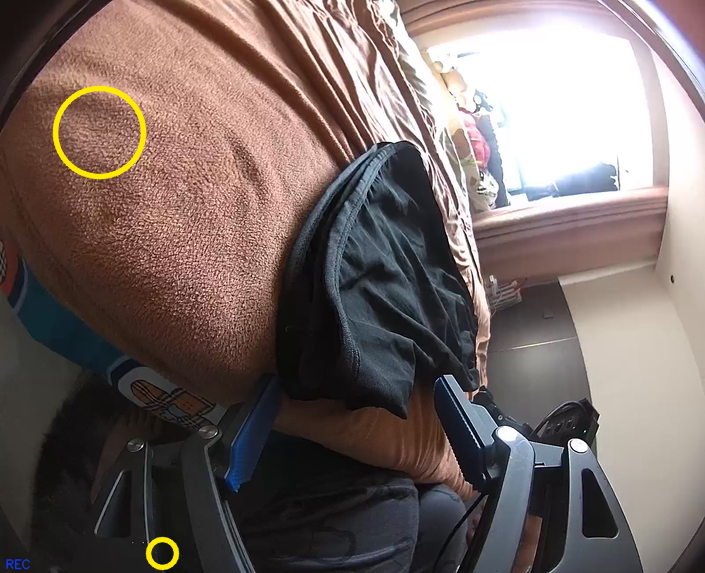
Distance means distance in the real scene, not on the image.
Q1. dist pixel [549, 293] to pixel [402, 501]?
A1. About 2.35m

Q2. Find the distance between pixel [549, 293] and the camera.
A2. About 1.88m

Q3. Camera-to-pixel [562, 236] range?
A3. About 1.55m

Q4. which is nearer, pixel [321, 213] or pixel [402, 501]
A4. Pixel [321, 213]

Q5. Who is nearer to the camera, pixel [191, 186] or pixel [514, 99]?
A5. Pixel [191, 186]

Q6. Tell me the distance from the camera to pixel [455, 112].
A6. About 1.24m

